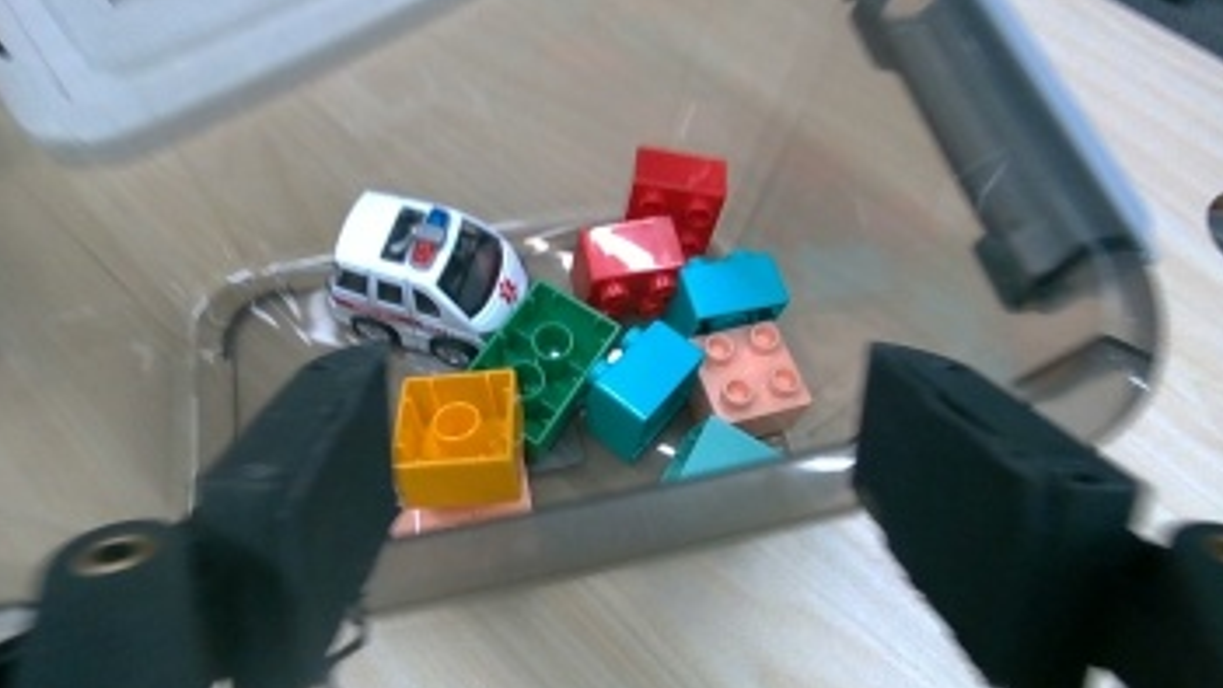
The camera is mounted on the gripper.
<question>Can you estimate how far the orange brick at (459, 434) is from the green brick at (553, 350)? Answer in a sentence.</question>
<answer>Between the green brick at (553, 350) and the orange brick at (459, 434), the distance is 50 mm.</answer>
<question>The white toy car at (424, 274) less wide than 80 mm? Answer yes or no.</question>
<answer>yes</answer>
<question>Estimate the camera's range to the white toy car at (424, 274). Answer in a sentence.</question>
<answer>The distance between the lens and the white toy car at (424, 274) is 230 mm.</answer>
